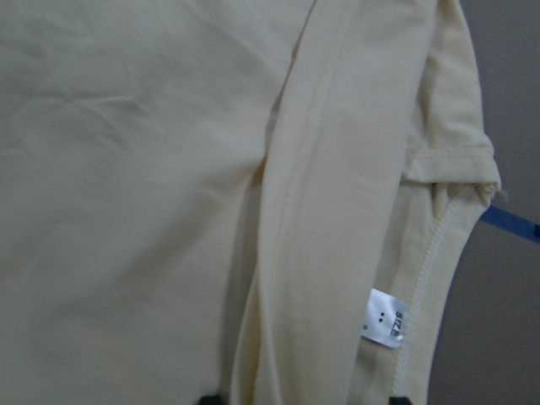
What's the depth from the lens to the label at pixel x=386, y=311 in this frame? 16.8 cm.
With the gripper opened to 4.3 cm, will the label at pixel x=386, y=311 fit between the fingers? Yep.
